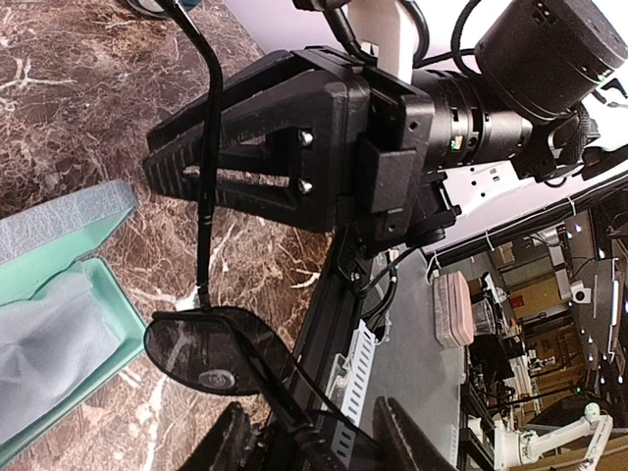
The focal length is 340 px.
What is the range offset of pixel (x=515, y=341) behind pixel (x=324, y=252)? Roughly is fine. 264 cm
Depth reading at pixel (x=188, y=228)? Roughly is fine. 27 cm
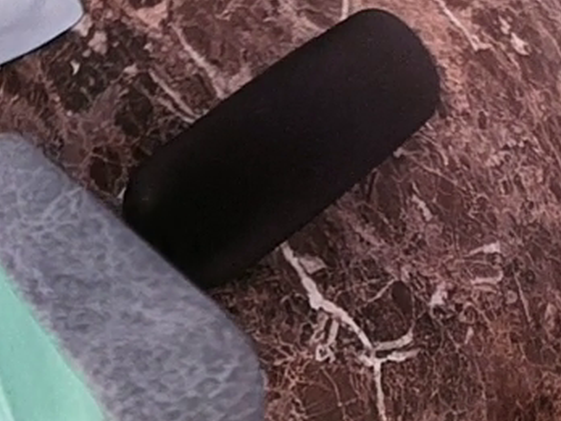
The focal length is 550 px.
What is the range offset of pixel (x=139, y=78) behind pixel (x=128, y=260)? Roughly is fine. 17 cm
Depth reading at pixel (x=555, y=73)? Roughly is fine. 33 cm
